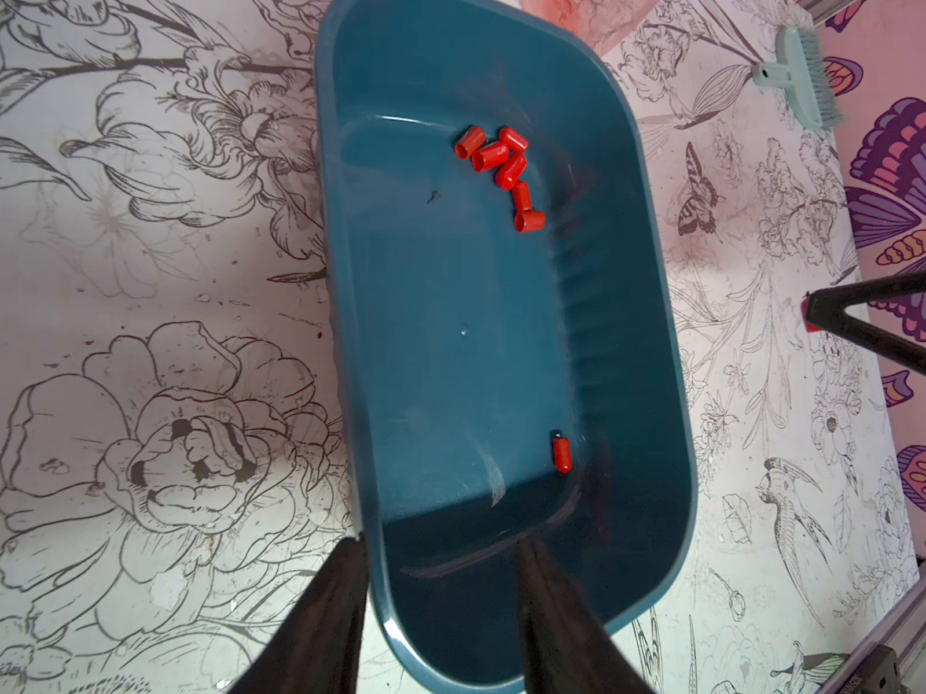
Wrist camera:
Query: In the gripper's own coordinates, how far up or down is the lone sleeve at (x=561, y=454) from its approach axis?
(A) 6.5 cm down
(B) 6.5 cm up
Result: A
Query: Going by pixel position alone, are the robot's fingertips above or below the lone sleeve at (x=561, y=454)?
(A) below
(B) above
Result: A
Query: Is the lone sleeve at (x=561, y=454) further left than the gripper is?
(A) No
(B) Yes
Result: A
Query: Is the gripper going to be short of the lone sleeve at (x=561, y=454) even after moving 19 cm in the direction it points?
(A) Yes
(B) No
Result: B
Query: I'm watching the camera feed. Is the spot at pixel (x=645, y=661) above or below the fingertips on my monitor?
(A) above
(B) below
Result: B
